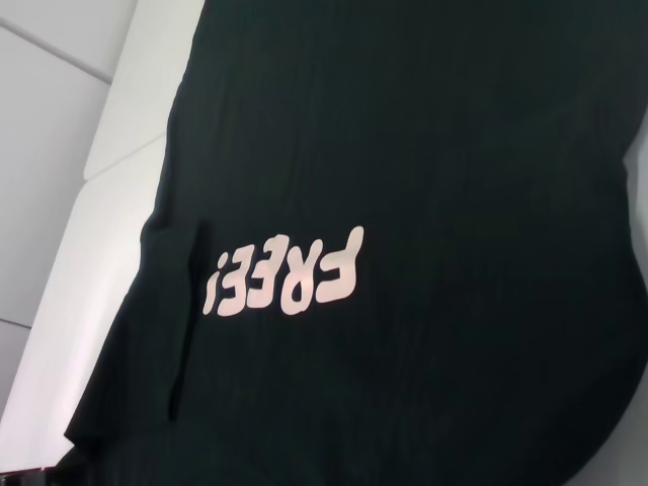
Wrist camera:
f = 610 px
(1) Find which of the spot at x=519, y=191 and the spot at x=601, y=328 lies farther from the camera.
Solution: Of the two, the spot at x=519, y=191 and the spot at x=601, y=328, the farther is the spot at x=519, y=191.
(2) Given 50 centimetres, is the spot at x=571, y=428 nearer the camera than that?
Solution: yes
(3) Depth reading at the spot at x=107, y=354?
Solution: The depth of the spot at x=107, y=354 is 52.5 centimetres.
